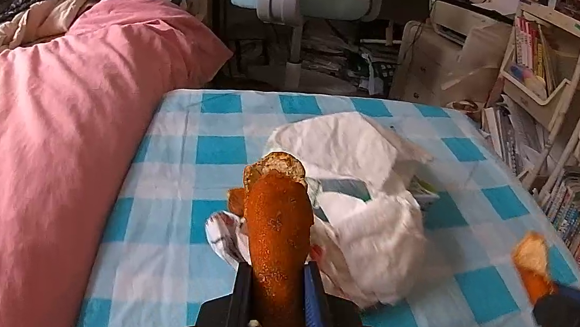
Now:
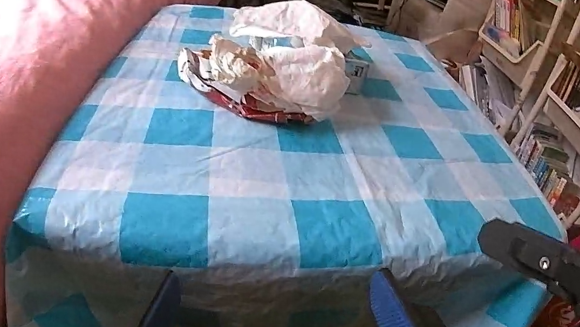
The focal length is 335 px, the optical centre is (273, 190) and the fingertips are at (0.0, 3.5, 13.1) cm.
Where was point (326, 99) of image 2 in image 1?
[405, 281]
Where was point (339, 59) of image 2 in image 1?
[418, 217]
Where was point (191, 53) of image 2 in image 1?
[223, 220]
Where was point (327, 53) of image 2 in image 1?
[403, 211]
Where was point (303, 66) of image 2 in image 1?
[377, 239]
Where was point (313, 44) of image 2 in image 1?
[381, 191]
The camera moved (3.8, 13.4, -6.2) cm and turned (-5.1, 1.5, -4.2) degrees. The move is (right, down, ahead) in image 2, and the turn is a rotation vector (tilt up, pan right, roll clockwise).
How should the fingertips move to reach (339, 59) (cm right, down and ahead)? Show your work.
In image 1: (418, 217)
Lens distortion: too large to triangulate
Depth ≈ 30.6 cm
Right of the camera ≈ 6.5 cm
Down from the camera ≈ -12.8 cm
Offset = (right, down, depth) − fingertips = (6.5, -12.8, 30.6) − (0.0, 3.5, 13.1) = (6.5, -16.3, 17.5) cm
If I closed now, would that point be between the fingertips? no
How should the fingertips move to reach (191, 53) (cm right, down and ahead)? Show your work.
In image 1: (223, 220)
Lens distortion: too large to triangulate
Depth ≈ 31.0 cm
Right of the camera ≈ -8.2 cm
Down from the camera ≈ -13.8 cm
Offset = (right, down, depth) − fingertips = (-8.2, -13.8, 31.0) − (0.0, 3.5, 13.1) = (-8.2, -17.3, 17.9) cm
If I closed now, would that point be between the fingertips? no
